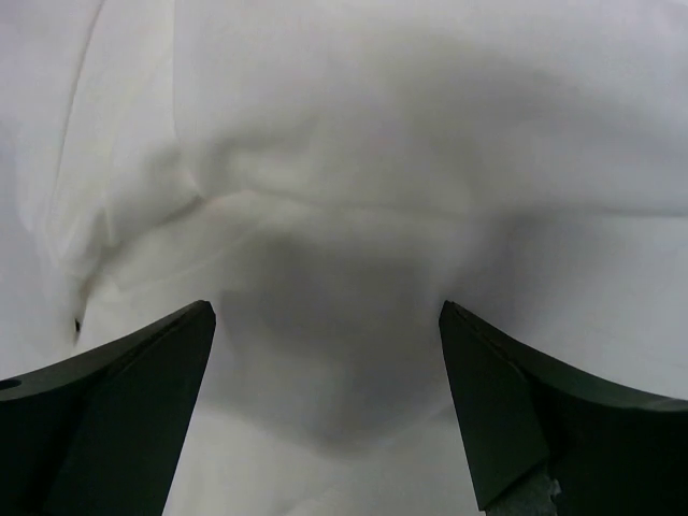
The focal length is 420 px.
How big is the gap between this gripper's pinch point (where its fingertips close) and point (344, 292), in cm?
0.9

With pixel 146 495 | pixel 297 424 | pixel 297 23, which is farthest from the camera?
pixel 297 424

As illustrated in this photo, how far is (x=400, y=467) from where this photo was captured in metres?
0.183

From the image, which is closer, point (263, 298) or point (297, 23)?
point (297, 23)

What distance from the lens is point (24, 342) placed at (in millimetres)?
194

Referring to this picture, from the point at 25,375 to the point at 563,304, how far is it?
0.489 feet

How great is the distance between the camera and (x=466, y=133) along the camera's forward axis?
0.415ft

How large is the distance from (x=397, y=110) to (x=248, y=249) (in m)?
0.070

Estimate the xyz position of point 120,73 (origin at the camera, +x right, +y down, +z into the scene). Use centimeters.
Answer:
(-7.6, -6.5, 14.1)

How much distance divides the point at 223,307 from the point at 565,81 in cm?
13.7

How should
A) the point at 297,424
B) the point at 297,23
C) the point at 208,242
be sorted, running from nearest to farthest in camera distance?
1. the point at 297,23
2. the point at 208,242
3. the point at 297,424

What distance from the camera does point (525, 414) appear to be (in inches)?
3.22

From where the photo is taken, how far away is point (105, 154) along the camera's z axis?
0.493ft

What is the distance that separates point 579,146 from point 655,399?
80mm

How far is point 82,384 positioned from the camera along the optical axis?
0.248 ft

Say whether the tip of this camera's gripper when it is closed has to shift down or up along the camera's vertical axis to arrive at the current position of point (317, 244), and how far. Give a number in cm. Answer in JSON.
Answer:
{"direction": "up", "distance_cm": 2.3}

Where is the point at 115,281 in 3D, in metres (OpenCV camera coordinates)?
(-0.094, 0.007, 0.171)

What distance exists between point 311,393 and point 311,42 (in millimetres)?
129

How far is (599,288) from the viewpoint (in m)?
0.136

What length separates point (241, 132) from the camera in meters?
0.136

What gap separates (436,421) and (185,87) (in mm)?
154

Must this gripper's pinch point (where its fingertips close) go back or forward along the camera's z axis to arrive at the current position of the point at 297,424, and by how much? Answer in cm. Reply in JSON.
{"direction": "forward", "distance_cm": 3.2}

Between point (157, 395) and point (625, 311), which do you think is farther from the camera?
point (625, 311)

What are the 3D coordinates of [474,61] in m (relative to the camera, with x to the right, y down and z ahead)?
(0.037, -0.058, 0.119)

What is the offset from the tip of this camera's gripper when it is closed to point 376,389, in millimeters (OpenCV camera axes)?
(19, 33, 17)

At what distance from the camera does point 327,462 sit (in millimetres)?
189

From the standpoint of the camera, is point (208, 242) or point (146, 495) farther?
point (208, 242)
